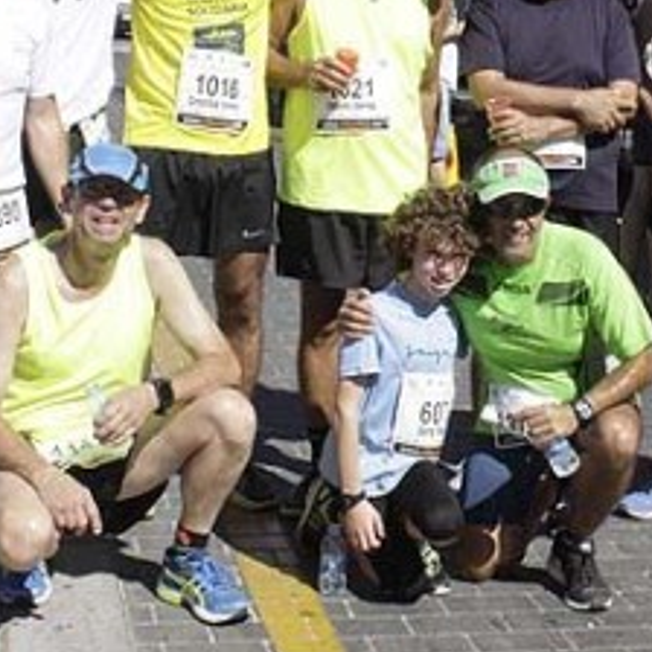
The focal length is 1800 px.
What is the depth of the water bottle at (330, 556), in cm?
476.6
